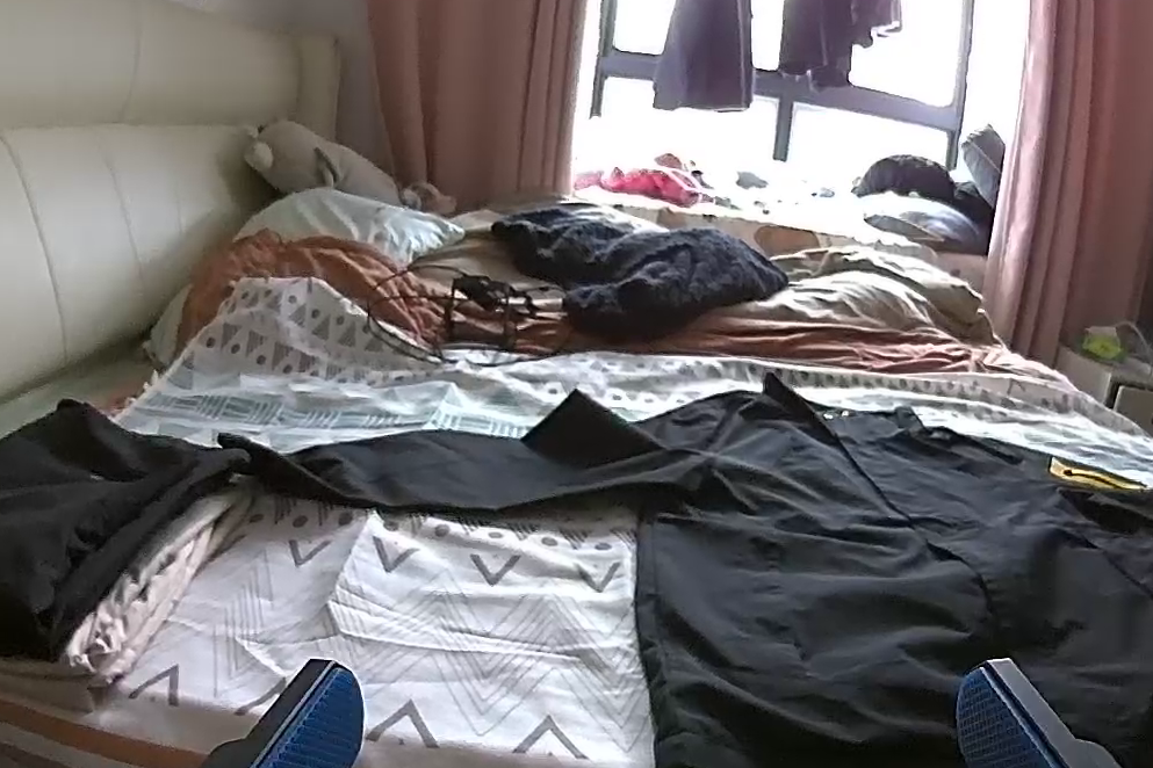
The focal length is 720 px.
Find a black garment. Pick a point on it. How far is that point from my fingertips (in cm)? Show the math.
Where the fingertips would meet: at (651, 641), depth ≈ 13.1 cm
Black garment: at (633, 284), depth ≈ 119.4 cm
Forward = object depth - fingertip depth = 119.4 - 13.1 = 106.3 cm
Right of the fingertips ≈ -3.3 cm
Down from the fingertips ≈ -32.7 cm
Distance = sqrt(forward^2 + right^2 + down^2) = sqrt(106.3^2 + (-3.3)^2 + (-32.7)^2) = 111.3 cm
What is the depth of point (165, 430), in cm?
70.7
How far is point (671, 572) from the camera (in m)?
0.54
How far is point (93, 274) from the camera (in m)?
0.81
